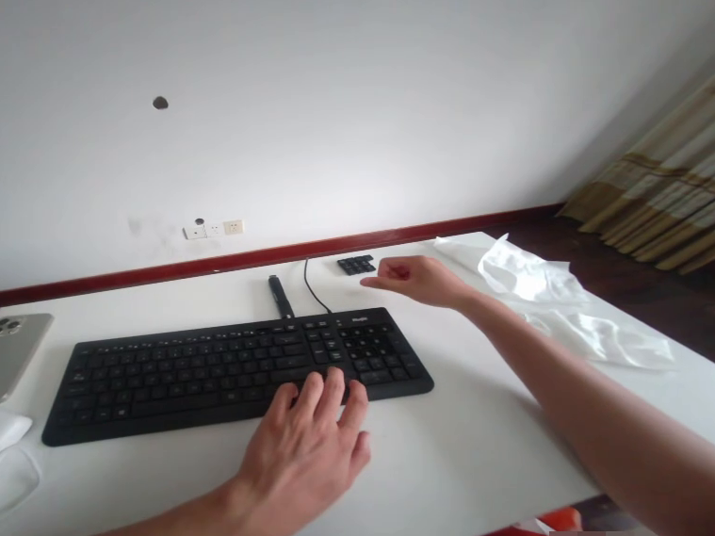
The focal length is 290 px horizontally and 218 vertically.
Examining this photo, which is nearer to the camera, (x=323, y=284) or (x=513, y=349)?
(x=513, y=349)

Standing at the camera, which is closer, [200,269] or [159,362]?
[159,362]

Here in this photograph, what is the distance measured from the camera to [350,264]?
1.750 ft

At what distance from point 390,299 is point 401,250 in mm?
161

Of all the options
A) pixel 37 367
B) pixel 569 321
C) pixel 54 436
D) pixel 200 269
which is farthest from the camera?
pixel 200 269

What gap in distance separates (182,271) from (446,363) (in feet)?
3.972

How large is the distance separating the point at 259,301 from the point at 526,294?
0.412m

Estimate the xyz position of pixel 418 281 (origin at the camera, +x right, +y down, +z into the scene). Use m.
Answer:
(0.074, 0.023, 0.416)

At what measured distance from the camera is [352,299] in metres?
0.466

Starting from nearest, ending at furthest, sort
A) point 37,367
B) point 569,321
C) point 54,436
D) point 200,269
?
point 54,436, point 37,367, point 569,321, point 200,269

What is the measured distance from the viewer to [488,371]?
407 mm

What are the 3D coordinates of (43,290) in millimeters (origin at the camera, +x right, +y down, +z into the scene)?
(-1350, 127, 945)

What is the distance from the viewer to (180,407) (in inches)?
10.53

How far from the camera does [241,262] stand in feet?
4.430

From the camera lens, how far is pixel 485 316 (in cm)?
37.7

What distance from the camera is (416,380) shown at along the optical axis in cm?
36.5

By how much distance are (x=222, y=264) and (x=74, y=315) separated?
1.027m

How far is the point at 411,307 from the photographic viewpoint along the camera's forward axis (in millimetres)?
474

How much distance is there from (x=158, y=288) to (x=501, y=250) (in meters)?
0.588

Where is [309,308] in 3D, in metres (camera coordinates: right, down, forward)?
(-0.069, 0.079, 0.426)

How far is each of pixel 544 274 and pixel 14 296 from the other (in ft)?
6.012

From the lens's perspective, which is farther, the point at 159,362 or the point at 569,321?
the point at 569,321

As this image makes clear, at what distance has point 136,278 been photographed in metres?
1.063
